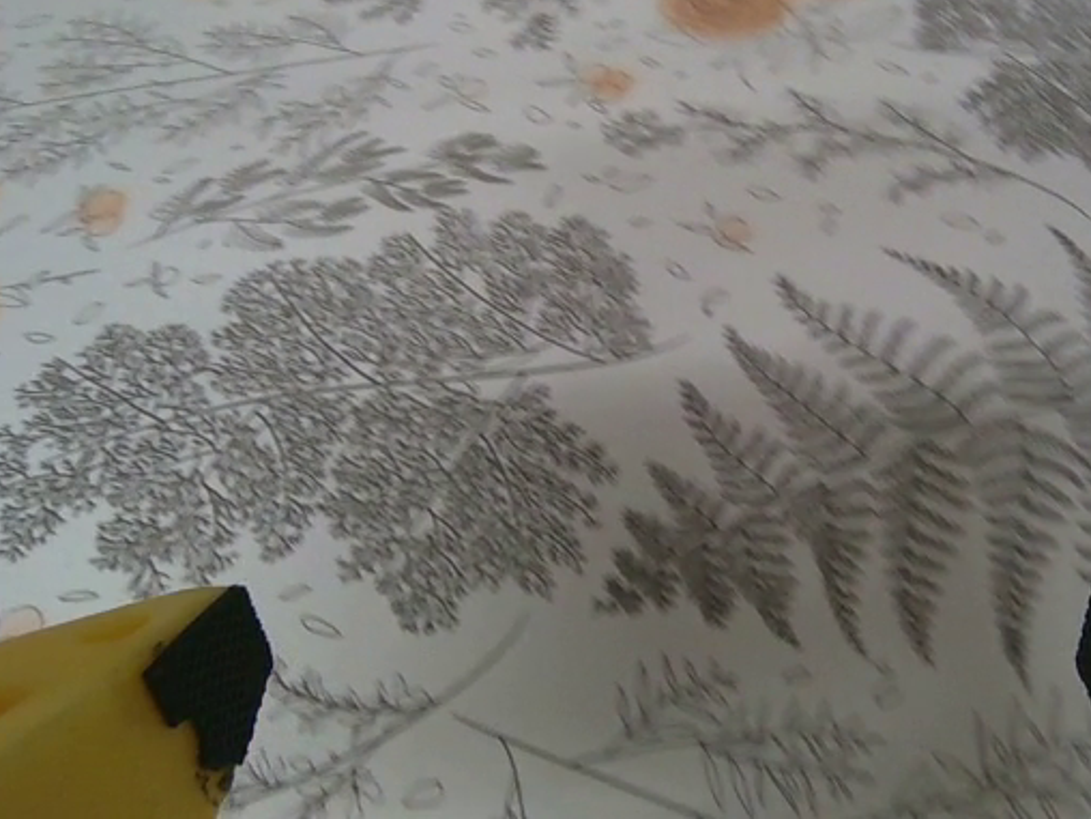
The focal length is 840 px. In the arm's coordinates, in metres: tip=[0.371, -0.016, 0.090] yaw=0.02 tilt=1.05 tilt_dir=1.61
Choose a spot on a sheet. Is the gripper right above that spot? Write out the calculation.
Sheet: pixel (662, 254)
Going straight down, the gripper lands at: (692, 730)
Offset right in the picture ≈ -0.004 m
Offset up in the picture ≈ 0.110 m
Picture right, in the arm's axes = (cos(yaw), sin(yaw)) = (cos(0.02), sin(0.02)) = (1.000, 0.020)
Picture up, in the arm's axes = (-sin(yaw), cos(yaw)) = (-0.020, 1.000)
Move = offset right × picture right + offset up × picture up = -0.004 × (1.000, 0.020) + 0.110 × (-0.020, 1.000) = (-0.006, 0.110) m
Target = tip + move = (0.371, -0.016) + (-0.006, 0.110) = (0.365, 0.094) m
Length of the move = √((-0.006)² + 0.110²) = 0.110 m
Lined up (within 0.02 m)? 0.110 ≥ 0.02, so no
